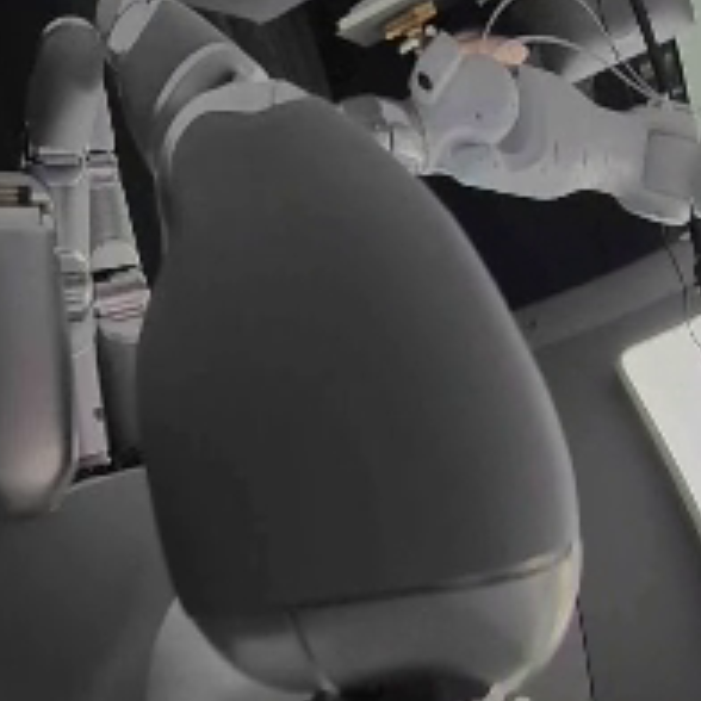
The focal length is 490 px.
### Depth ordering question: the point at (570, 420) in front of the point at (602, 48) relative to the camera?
No.

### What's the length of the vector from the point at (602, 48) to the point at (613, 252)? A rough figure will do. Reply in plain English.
That's roughly 1.4 m.

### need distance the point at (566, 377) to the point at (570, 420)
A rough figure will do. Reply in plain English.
I'd say 0.2 m.

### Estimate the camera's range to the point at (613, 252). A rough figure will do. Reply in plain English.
Looks like 2.6 m.

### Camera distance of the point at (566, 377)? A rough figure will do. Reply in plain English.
The depth is 2.5 m.

